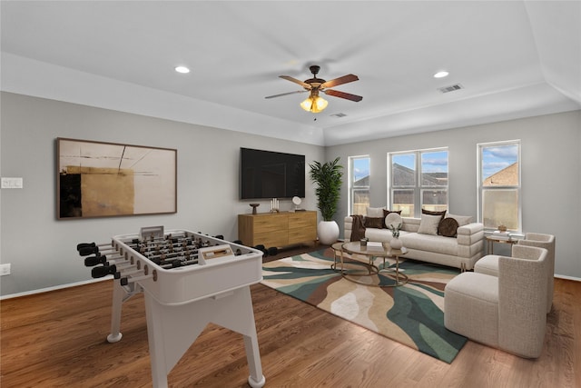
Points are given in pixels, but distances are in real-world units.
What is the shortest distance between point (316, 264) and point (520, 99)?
13.3 ft

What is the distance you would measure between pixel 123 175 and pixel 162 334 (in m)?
3.25

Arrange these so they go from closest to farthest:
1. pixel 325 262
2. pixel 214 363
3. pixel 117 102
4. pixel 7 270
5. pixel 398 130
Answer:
pixel 214 363
pixel 7 270
pixel 117 102
pixel 325 262
pixel 398 130

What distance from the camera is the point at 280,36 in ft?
8.96

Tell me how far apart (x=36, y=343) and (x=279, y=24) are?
3557mm

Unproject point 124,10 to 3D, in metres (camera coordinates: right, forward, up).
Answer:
(-1.42, 2.35, 1.58)

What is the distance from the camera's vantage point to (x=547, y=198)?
13.9ft

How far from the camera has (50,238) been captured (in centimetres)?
355

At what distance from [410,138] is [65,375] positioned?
621 cm

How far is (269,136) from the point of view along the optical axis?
6.04 metres

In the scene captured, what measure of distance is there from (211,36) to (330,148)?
4.97 metres

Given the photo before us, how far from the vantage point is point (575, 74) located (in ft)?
8.82

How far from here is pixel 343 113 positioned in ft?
18.1

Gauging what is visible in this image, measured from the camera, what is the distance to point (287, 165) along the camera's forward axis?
636 centimetres

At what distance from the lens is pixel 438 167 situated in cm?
555

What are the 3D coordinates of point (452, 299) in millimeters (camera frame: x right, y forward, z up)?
(1461, 2469, -950)

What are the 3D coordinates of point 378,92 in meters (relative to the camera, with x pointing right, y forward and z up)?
(1.38, 4.30, 1.60)

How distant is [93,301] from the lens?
129 inches

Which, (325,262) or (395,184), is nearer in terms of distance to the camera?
(325,262)

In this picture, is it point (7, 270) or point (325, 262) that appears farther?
point (325, 262)

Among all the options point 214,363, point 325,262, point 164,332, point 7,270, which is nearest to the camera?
point 164,332

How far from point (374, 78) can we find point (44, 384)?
446 centimetres

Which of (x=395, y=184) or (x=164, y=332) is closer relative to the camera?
(x=164, y=332)
